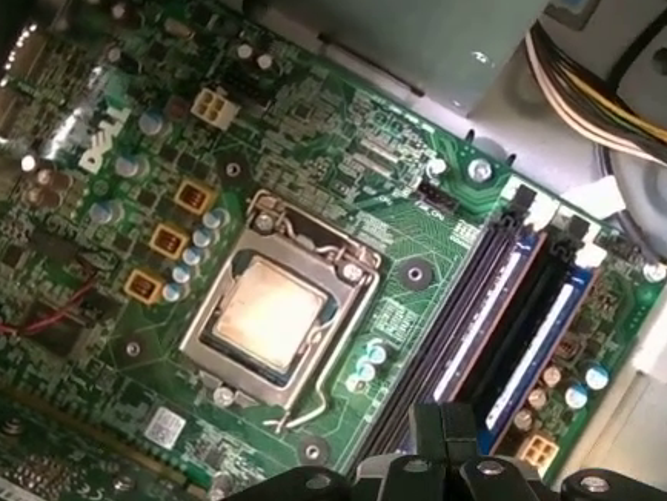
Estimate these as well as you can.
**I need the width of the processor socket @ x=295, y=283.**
50 mm

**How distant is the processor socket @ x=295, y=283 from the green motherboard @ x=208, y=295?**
32 mm

